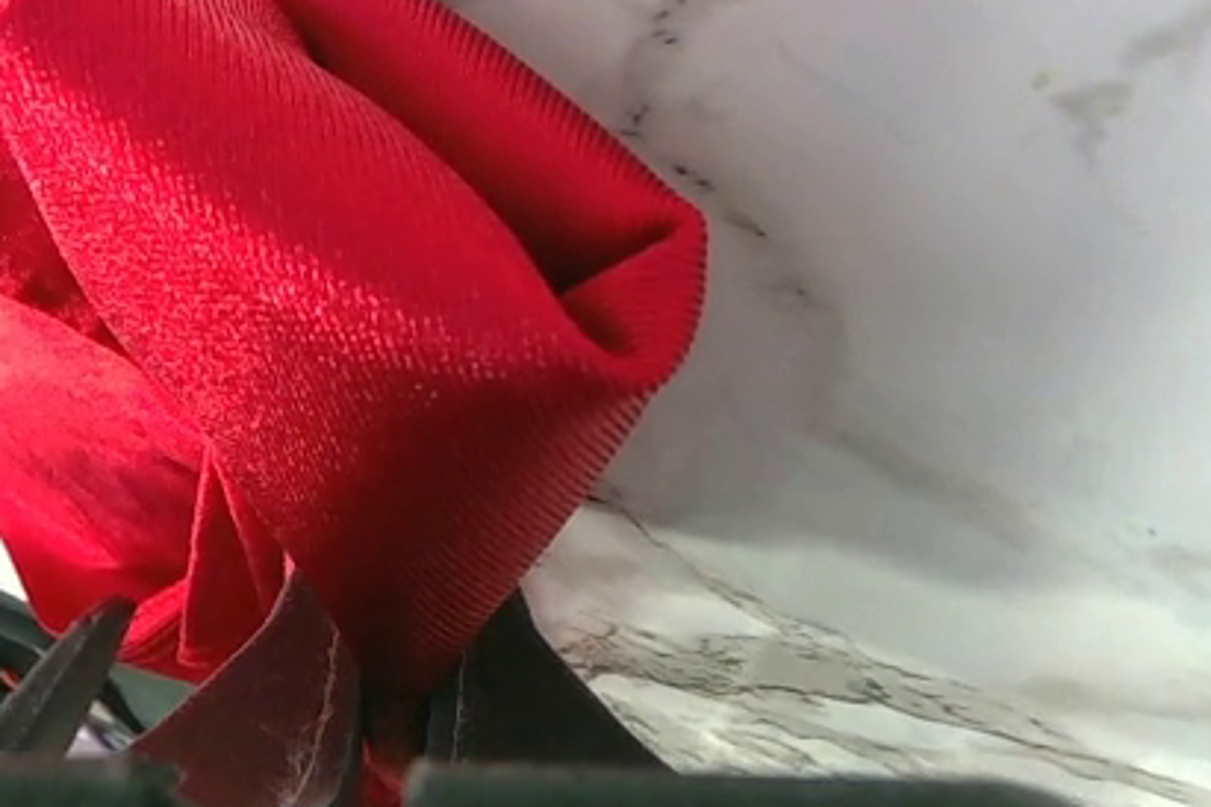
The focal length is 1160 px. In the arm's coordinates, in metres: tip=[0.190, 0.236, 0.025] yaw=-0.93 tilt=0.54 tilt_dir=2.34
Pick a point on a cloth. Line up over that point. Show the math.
Cloth: pixel (246, 278)
Where the gripper would land: (478, 472)
Gap right in the picture ≈ -0.001 m
Gap up in the picture ≈ 0.069 m
Picture right, in the arm's axes = (cos(yaw), sin(yaw)) = (cos(-0.93), sin(-0.93)) = (0.598, -0.802)
Picture up, in the arm's axes = (-sin(yaw), cos(yaw)) = (0.802, 0.598)
Move = gap right × picture right + gap up × picture up = -0.001 × (0.598, -0.802) + 0.069 × (0.802, 0.598) = (0.055, 0.042) m
New position = tip + move = (0.190, 0.236) + (0.055, 0.042) = (0.245, 0.278) m
Length of the move = √(0.055² + 0.042²) = 0.069 m
Lined up before the move (within 0.02 m)? 0.069 ≥ 0.02, so no
